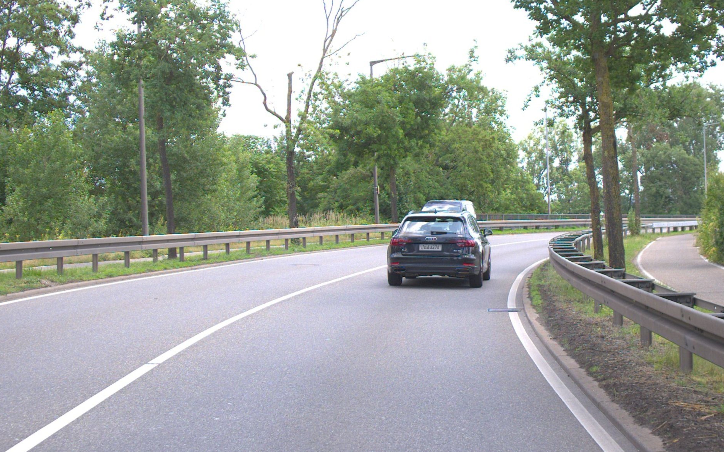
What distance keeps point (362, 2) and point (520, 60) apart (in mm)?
16015

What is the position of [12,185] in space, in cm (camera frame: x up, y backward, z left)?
(145, -4826, 1273)

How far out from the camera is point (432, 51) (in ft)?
183

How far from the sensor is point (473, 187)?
74624 mm

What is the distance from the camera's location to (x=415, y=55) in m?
55.8

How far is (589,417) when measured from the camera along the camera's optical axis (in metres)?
9.57

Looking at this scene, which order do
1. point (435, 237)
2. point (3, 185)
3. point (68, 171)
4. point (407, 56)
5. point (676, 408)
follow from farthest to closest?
point (407, 56) → point (3, 185) → point (68, 171) → point (435, 237) → point (676, 408)

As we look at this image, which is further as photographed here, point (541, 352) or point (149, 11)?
point (149, 11)

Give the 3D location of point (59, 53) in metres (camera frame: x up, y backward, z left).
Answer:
(7.70, -59.22, 13.54)

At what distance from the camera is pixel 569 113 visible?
104 feet

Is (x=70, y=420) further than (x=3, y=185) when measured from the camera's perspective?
No

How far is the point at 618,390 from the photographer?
1026cm

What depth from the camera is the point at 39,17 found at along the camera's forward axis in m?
57.4

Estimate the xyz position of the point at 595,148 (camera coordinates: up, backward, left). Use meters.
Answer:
(1.89, -32.16, -5.67)

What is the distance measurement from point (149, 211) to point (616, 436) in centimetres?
3880

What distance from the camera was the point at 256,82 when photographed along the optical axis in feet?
145

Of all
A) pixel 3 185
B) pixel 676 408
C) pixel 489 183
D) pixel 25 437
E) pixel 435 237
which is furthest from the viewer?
pixel 489 183

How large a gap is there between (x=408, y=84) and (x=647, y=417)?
1948 inches

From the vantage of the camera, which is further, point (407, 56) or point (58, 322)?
point (407, 56)

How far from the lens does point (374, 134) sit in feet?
180

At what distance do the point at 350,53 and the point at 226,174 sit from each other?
6.24 m

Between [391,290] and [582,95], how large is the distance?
1013 centimetres

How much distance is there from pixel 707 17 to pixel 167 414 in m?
16.7
